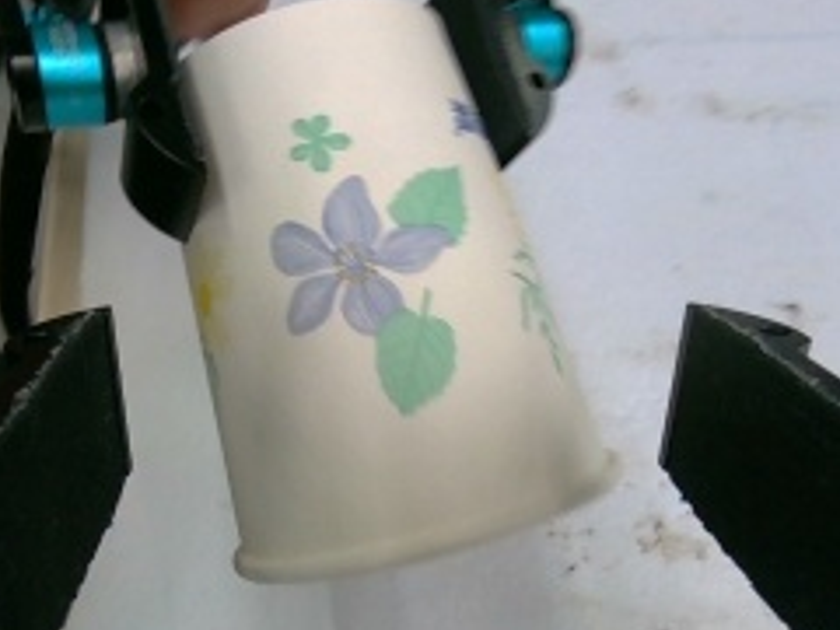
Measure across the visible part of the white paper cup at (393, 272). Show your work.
Actual span ≈ 5.2 cm
Endpoints: (202, 316), (526, 243)
Apparent span = √((526 − 202)² + (316 − 243)²) = 332 px
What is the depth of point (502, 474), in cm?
10.5
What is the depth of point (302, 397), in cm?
11.0
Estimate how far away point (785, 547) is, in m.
0.08
